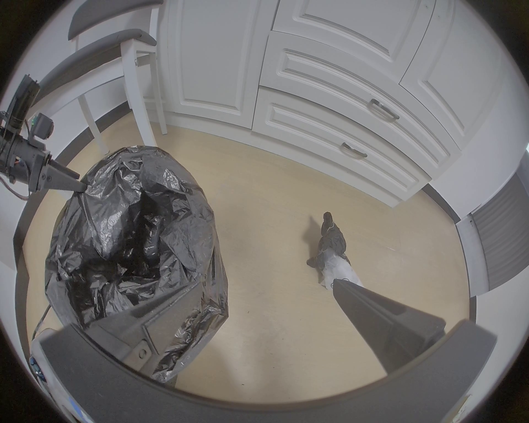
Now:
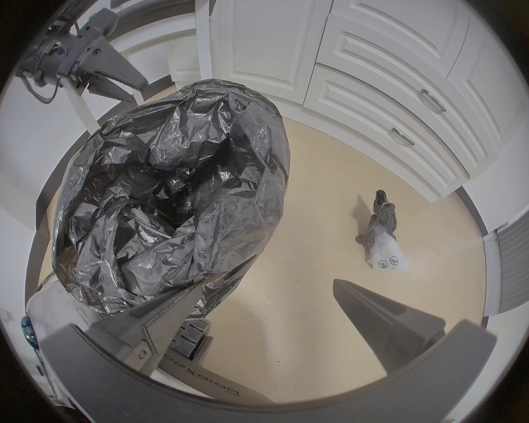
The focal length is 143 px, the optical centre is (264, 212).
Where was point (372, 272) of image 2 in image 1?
[327, 292]
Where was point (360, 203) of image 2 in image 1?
[312, 224]
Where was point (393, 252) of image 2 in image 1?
[343, 274]
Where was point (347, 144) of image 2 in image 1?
[300, 163]
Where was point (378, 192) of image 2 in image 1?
[325, 214]
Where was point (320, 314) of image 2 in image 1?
[275, 340]
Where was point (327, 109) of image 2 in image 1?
[275, 131]
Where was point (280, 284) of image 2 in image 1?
[232, 316]
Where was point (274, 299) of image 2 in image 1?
[228, 330]
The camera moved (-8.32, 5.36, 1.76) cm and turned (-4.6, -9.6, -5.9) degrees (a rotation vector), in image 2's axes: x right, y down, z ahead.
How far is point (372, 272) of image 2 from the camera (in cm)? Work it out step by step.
In image 1: (327, 292)
Lens distortion: too large to triangulate
Depth ≈ 31.5 cm
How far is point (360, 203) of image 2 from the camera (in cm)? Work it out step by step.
In image 1: (312, 224)
Lens distortion: too large to triangulate
Depth ≈ 40.7 cm
